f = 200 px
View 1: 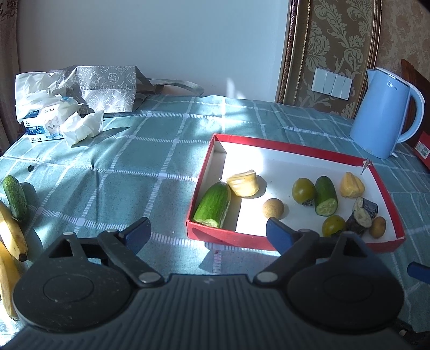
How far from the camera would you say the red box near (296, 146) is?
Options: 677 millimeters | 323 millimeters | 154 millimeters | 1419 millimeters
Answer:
323 millimeters
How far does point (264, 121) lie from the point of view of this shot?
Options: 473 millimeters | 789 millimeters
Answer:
473 millimeters
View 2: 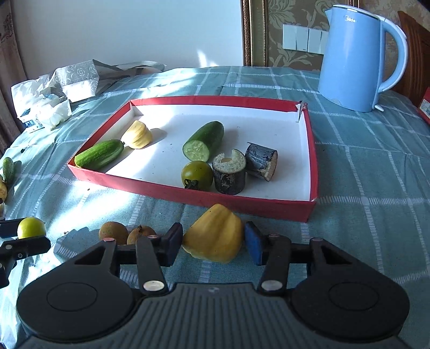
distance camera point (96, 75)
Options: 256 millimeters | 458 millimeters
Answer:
458 millimeters
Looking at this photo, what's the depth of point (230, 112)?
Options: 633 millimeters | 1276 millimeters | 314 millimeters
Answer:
314 millimeters
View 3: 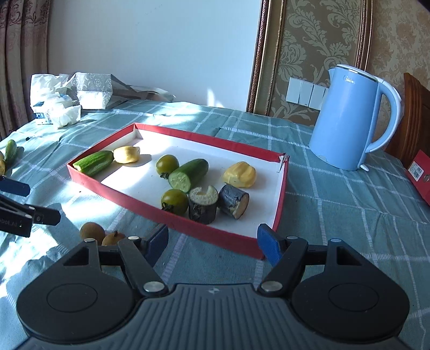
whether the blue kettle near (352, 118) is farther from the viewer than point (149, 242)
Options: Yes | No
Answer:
Yes
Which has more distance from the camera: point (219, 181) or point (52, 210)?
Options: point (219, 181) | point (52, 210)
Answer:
point (219, 181)
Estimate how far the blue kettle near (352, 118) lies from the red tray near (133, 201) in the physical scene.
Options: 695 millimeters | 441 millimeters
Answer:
441 millimeters
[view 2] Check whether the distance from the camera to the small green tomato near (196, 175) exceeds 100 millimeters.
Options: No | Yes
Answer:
Yes
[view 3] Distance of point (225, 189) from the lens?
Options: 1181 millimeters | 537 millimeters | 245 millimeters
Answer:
245 millimeters
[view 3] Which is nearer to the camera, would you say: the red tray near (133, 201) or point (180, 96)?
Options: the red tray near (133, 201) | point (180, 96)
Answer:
the red tray near (133, 201)
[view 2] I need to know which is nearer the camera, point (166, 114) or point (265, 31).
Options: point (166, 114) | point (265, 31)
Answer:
point (166, 114)
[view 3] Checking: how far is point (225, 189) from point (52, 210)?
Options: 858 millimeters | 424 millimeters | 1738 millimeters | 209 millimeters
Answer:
209 millimeters
